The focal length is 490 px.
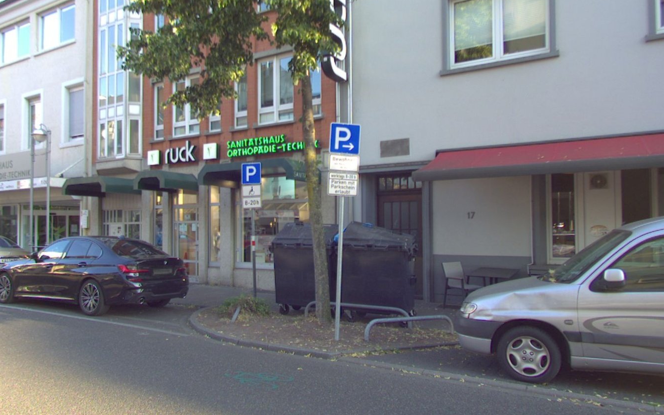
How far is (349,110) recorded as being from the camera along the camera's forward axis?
37.3 ft

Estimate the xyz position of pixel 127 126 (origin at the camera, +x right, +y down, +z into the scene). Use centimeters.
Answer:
(-607, -236, 1407)

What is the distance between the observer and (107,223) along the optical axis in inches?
589

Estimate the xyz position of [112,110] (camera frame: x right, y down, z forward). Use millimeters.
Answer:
(-6646, -2874, 14296)

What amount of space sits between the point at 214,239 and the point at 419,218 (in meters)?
5.63

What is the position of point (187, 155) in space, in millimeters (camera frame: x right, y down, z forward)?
(-3941, -1377, 13137)

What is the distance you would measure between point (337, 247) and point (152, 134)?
27.5 ft

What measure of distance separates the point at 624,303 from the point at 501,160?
3979mm

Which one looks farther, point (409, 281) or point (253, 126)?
point (253, 126)

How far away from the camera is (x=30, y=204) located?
1662cm

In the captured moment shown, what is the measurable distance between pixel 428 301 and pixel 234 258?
5.01 m

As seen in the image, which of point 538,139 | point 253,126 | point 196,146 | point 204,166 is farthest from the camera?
point 196,146

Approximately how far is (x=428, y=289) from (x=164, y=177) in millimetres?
6747

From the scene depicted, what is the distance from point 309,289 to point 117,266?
336 centimetres

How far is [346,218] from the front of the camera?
36.9ft

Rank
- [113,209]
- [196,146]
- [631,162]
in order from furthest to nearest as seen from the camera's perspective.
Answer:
1. [113,209]
2. [196,146]
3. [631,162]

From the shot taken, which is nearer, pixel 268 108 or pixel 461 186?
pixel 461 186

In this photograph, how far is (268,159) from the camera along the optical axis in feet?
39.9

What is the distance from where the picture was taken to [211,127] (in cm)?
1323

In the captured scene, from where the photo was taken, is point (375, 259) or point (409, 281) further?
point (409, 281)

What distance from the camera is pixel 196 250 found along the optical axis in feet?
49.7

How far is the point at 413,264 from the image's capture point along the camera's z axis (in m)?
8.02

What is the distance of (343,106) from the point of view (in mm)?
11414
